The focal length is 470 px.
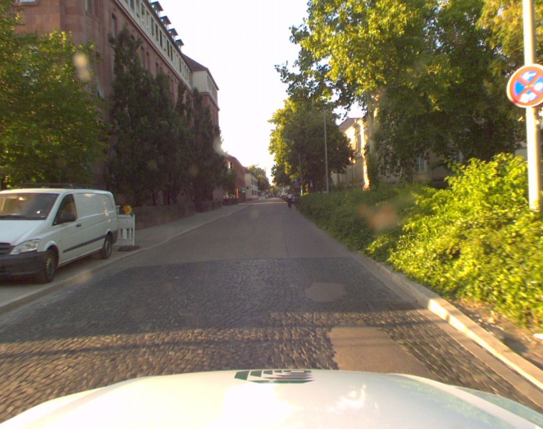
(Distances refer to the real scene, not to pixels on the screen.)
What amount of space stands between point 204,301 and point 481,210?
5.23 metres

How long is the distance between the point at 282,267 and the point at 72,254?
4.63 m

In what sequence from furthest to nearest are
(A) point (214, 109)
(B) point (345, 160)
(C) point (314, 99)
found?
1. (A) point (214, 109)
2. (B) point (345, 160)
3. (C) point (314, 99)

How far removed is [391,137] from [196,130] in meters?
19.9

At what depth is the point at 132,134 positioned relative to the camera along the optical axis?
25.6 metres

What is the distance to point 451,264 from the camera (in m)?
7.11

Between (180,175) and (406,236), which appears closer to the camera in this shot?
(406,236)

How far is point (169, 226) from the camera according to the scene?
28168mm

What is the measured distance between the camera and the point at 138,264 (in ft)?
41.6

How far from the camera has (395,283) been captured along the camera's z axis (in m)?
8.17

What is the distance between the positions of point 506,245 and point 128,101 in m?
24.6

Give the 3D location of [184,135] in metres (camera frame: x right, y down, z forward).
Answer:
(-5.85, -5.23, 31.11)

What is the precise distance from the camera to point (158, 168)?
87.6 feet

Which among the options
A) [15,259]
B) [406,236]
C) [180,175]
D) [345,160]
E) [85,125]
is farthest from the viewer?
[345,160]

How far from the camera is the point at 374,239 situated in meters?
11.0

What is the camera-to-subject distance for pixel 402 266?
8333mm

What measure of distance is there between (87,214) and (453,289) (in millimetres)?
8459

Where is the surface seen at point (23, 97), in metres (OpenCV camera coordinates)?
(-6.50, -3.02, 12.04)

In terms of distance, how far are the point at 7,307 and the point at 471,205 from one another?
805 centimetres

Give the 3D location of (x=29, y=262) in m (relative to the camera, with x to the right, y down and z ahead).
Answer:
(-4.41, 0.85, 8.54)

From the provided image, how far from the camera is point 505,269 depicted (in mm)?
5937

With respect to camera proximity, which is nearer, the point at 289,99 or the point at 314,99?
the point at 314,99
